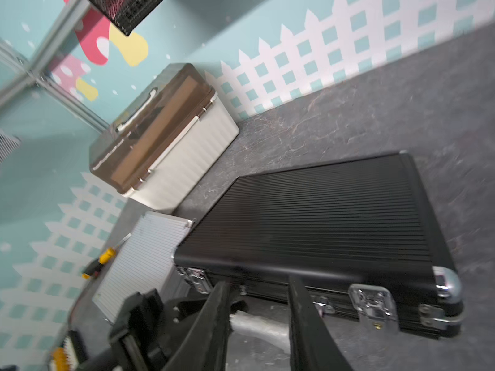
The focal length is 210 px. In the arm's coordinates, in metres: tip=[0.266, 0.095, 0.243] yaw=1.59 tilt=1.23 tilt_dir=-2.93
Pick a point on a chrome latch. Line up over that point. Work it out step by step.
Chrome latch: at (372, 299)
Going straight down, the gripper lands at: (349, 346)
Offset right in the image ~ 0.044 m
Offset up in the image ~ 0.017 m
Image right, in the arm's axes = (cos(yaw), sin(yaw)) = (cos(1.59), sin(1.59)) = (-0.019, 1.000)
Image up, in the arm's axes = (-sin(yaw), cos(yaw)) = (-1.000, -0.019)
Move = offset right * image right + offset up * image up = 0.044 * (-0.019, 1.000) + 0.017 * (-1.000, -0.019) = (-0.018, 0.044) m
New position = tip + move = (0.266, 0.095) + (-0.018, 0.044) = (0.248, 0.139) m
Distance to move = sqrt((-0.018)**2 + 0.044**2) = 0.048 m
Lined up before moving (within 0.02 m)? 0.048 >= 0.02, so no
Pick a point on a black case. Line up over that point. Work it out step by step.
Black case: at (337, 223)
Going straight down, the gripper lands at: (349, 346)
Offset right in the image ~ 0.032 m, after correcting for the viewing angle (in raw pixels, the point is left of the landing spot)
Offset up in the image ~ 0.094 m
Image right, in the arm's axes = (cos(yaw), sin(yaw)) = (cos(1.59), sin(1.59)) = (-0.019, 1.000)
Image up, in the arm's axes = (-sin(yaw), cos(yaw)) = (-1.000, -0.019)
Move = offset right * image right + offset up * image up = 0.032 * (-0.019, 1.000) + 0.094 * (-1.000, -0.019) = (-0.095, 0.030) m
New position = tip + move = (0.266, 0.095) + (-0.095, 0.030) = (0.171, 0.125) m
Distance to move = sqrt((-0.095)**2 + 0.030**2) = 0.100 m
Lined up before moving (within 0.02 m)? 0.100 >= 0.02, so no
